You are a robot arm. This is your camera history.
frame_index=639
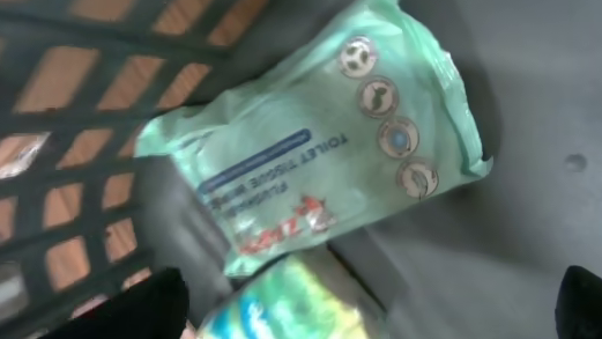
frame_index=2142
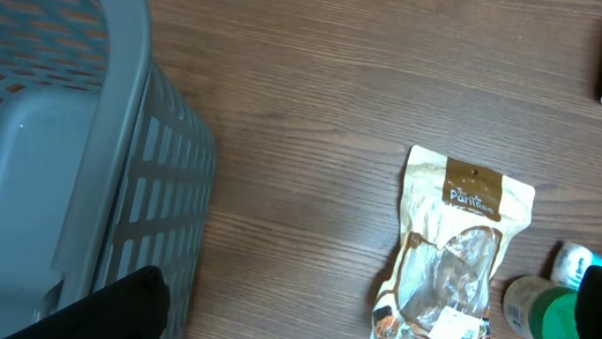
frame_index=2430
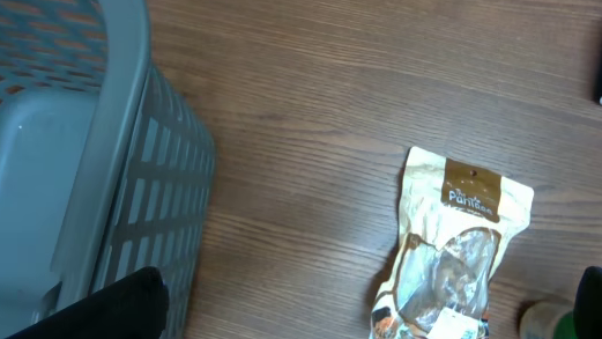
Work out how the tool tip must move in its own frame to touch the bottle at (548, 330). It's 19.1 centimeters right, 23.8 centimeters down and 18.1 centimeters forward.
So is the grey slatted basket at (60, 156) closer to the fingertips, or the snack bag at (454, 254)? It's the snack bag.
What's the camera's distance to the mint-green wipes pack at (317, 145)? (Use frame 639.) The depth is 13.0 centimeters.
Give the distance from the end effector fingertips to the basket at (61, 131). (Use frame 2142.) About 44.7 centimeters straight-line.
